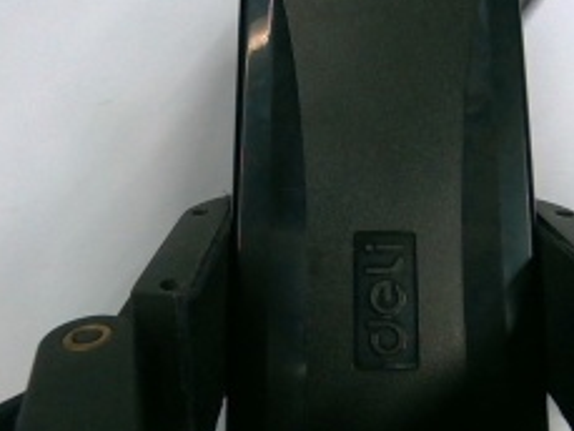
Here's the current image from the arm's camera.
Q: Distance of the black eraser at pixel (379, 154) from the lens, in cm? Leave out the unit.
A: 7.8
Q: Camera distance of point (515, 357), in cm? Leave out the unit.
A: 7.2
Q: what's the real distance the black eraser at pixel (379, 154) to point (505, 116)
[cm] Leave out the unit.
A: 2.0
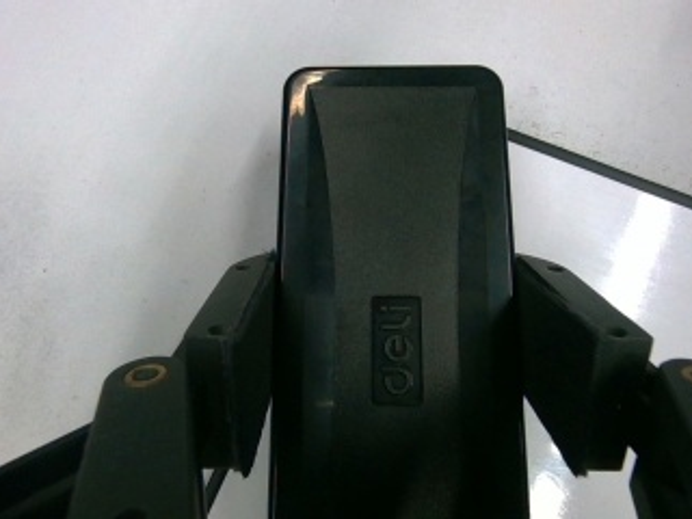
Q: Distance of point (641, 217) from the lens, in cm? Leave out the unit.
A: 12.4
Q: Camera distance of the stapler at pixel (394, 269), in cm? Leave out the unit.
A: 8.4
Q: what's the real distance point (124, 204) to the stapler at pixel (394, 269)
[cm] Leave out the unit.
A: 9.8
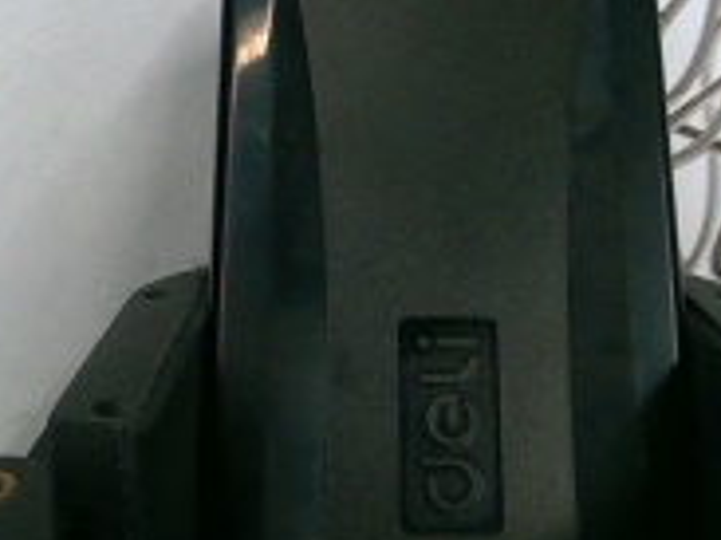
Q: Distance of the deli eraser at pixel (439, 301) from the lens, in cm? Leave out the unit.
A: 7.8
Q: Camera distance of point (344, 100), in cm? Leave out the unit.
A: 8.2
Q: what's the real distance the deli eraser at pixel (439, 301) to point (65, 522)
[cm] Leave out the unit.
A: 3.6
